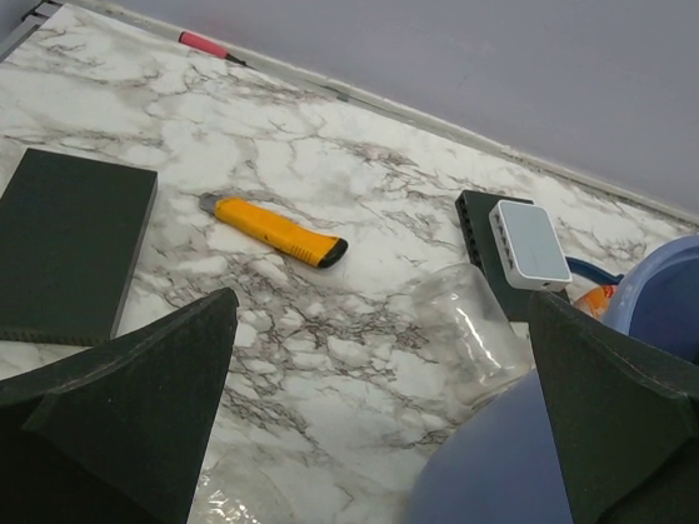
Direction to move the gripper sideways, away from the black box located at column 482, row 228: left.
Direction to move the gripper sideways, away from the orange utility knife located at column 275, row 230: right.
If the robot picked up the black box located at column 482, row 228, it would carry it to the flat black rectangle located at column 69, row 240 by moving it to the left in the frame.
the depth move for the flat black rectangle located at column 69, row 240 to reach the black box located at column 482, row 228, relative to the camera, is farther
